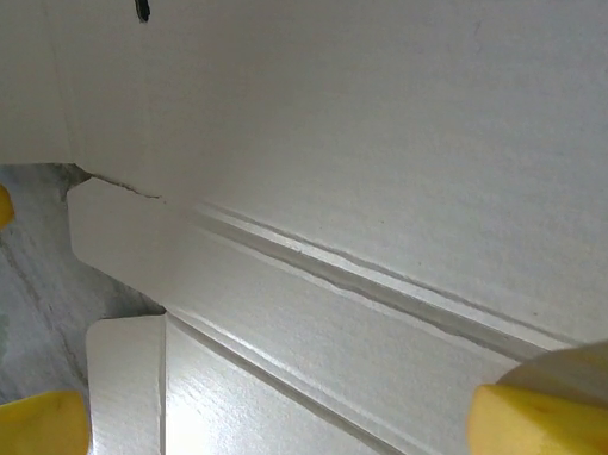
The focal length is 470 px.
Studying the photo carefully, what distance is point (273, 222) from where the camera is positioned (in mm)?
120

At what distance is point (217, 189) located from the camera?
0.13 meters

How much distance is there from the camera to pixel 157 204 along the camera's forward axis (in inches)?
5.81

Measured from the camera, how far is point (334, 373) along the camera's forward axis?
0.12 metres

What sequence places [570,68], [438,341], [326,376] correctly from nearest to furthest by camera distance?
[570,68]
[438,341]
[326,376]

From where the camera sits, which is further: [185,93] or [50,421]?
[185,93]

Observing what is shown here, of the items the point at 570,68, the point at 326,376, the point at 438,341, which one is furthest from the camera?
the point at 326,376

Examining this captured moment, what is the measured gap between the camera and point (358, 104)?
0.10 m

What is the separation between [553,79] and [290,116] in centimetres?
5.4

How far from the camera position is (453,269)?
0.310 ft

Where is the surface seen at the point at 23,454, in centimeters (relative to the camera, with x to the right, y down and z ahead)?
(-4.4, 3.6, 6.9)

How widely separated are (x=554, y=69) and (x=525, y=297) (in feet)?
0.13

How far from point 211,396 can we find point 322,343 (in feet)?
0.18

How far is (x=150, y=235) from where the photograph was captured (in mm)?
153

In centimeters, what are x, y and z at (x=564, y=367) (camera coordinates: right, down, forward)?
(4.7, 2.5, 8.6)

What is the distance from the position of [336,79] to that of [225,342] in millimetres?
85

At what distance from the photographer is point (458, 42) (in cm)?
8.5

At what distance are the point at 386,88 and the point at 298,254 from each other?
45 millimetres

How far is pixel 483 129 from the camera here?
8.6 centimetres

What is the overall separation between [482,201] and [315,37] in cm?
5.0

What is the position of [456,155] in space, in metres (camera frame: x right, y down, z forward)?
(0.029, -0.014, 0.090)

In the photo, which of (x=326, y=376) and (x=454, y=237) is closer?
(x=454, y=237)
